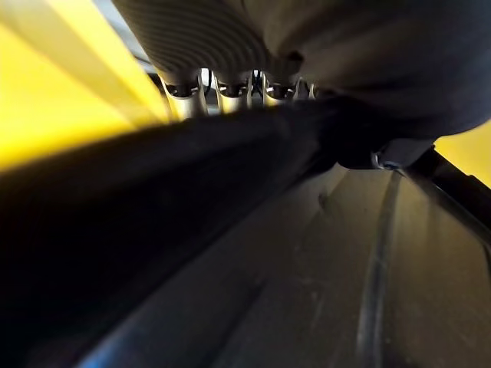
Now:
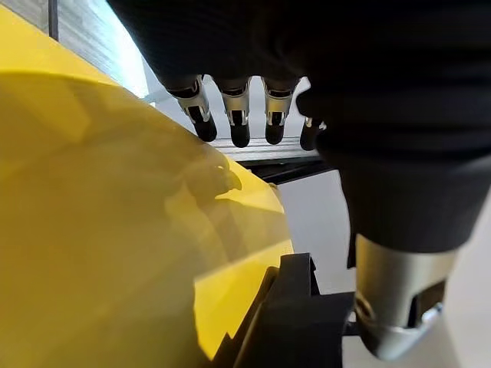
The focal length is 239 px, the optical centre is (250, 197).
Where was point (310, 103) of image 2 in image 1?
on the gripper
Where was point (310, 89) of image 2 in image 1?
on the gripper
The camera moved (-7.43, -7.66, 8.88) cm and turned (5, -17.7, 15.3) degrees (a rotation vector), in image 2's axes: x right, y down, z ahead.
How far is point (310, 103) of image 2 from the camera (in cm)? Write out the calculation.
Match in image 1: it moves with the camera, so can't triangulate
Estimated depth ≈ 6.2 cm
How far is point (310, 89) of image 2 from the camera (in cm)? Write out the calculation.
Match in image 1: it moves with the camera, so can't triangulate
Estimated depth ≈ 6.2 cm
